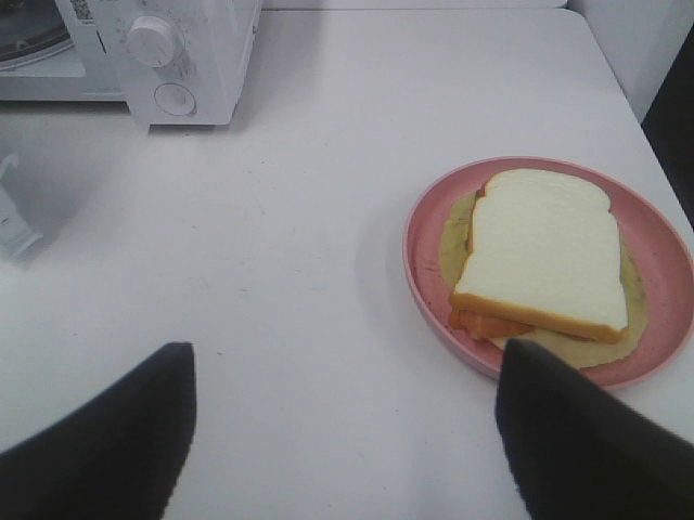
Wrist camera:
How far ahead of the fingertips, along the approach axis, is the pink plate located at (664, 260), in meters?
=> 0.274
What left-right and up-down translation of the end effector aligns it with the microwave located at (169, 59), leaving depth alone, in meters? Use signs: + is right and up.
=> [-0.138, +0.051]
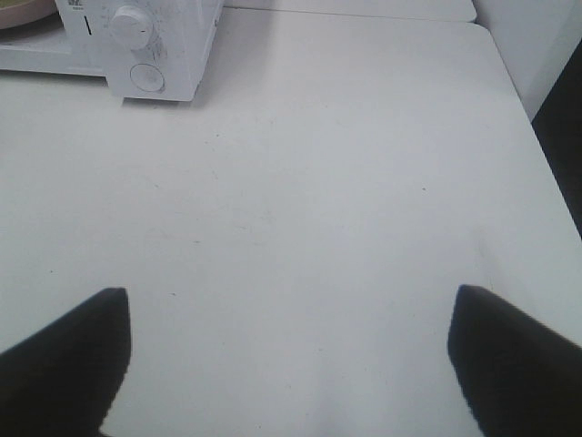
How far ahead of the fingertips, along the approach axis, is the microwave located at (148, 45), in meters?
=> 0.394
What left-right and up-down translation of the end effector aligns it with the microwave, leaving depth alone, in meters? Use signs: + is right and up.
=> [-0.137, +0.054]
